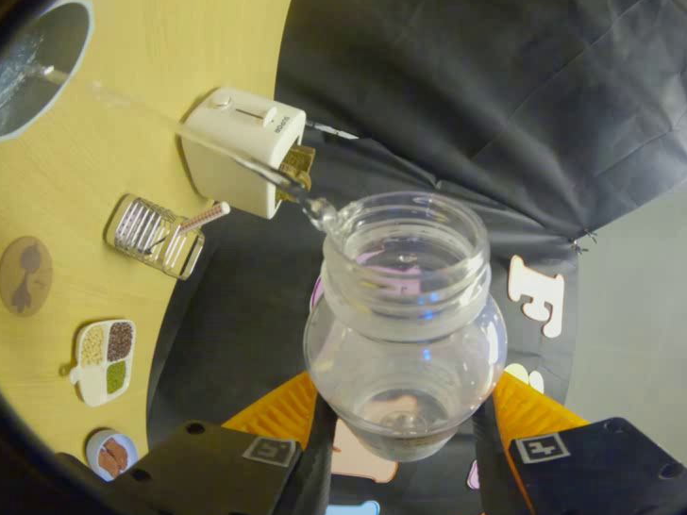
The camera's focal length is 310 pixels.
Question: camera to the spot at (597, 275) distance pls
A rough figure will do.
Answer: 106 cm.

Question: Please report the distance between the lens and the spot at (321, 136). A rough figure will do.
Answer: 97 cm.

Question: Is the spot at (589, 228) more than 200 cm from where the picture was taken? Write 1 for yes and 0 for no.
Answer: 0

